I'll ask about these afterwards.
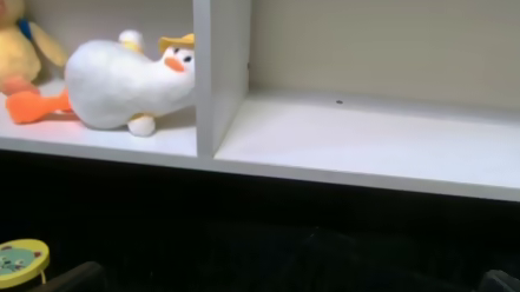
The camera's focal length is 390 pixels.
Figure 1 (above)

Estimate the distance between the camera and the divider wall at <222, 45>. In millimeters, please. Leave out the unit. 308
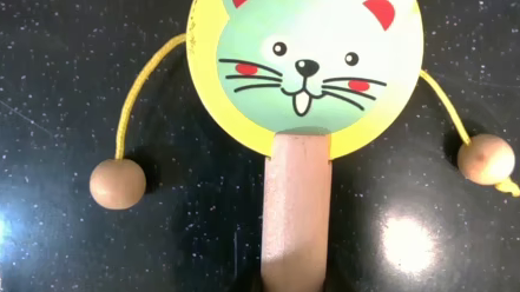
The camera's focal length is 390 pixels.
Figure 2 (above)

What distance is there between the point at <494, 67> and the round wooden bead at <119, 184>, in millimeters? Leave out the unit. 93
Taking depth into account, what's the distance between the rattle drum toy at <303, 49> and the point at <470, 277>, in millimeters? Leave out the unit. 75
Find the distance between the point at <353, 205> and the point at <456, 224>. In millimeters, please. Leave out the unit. 27
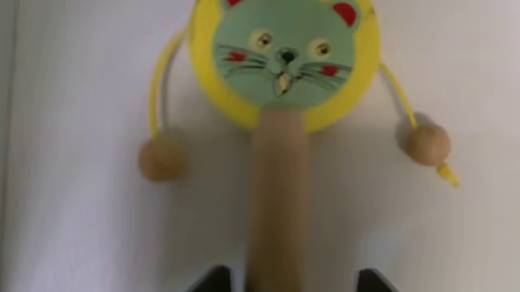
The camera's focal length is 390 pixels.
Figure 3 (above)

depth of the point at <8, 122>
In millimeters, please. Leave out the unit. 111
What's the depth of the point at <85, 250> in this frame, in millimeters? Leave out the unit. 109
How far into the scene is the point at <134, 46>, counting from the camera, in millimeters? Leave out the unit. 113
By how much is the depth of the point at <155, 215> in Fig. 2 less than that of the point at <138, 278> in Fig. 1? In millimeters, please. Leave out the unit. 221
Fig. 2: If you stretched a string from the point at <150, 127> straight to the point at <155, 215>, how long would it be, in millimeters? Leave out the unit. 22
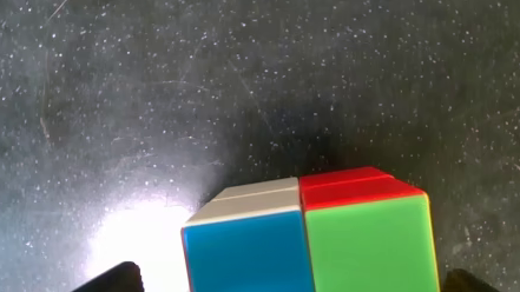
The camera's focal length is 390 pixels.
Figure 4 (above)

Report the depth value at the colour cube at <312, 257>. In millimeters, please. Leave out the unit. 74
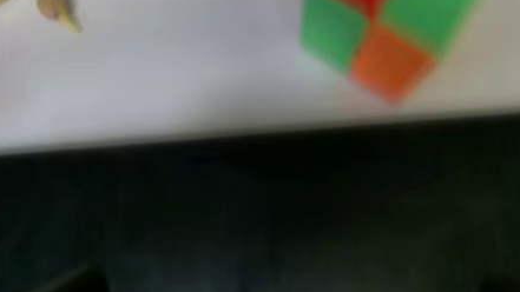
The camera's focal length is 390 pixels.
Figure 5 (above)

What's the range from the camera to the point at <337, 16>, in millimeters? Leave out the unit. 133
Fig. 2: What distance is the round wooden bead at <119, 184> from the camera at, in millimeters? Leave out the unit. 89
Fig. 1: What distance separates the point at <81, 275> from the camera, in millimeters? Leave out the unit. 89
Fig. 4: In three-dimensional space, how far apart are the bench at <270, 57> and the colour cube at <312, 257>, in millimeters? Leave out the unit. 71
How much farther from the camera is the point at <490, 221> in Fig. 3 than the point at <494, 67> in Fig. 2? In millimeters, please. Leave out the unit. 22
